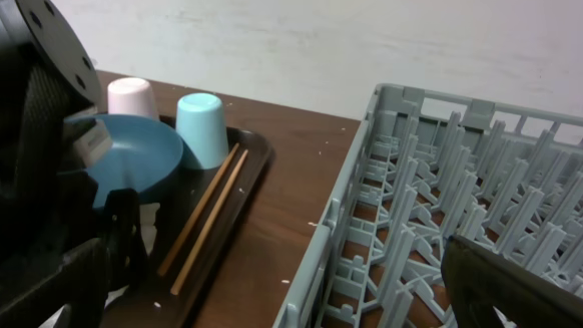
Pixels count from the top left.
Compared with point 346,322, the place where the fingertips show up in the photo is higher.
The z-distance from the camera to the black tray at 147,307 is 0.257 m.
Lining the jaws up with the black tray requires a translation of 0.104 m left and 0.153 m down.
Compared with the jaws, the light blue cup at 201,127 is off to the left.
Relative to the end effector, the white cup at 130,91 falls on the left.
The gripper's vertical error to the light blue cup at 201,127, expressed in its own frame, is 0.077 m down.
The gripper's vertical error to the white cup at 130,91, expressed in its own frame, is 0.044 m down.
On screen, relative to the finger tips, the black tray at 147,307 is lower.
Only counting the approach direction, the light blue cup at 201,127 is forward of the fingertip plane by 0.307 m.
